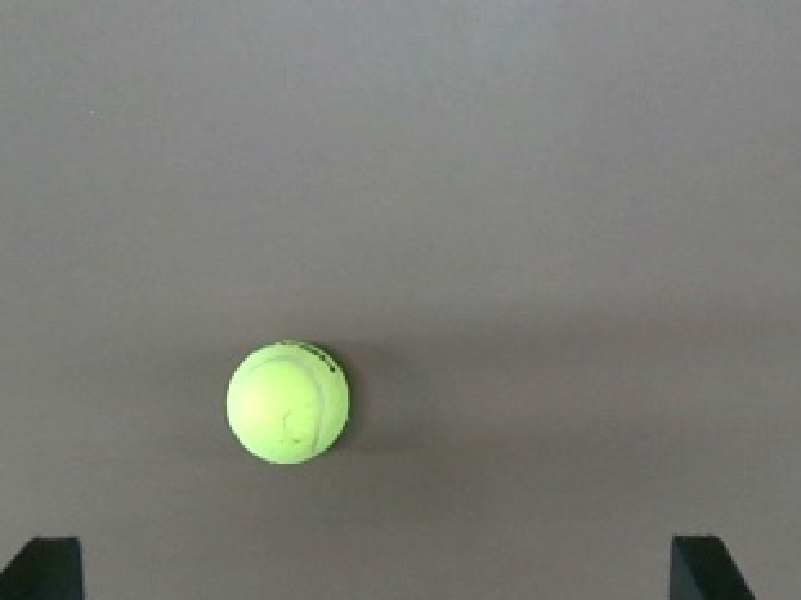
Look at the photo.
What's the distance to the fuzzy yellow-green tennis ball from the camera position? A rough figure will do. Spell it out. Answer: fifty-two centimetres
Could a parallel gripper set to 8.7 centimetres close around the fuzzy yellow-green tennis ball? Return a boolean. Answer: true
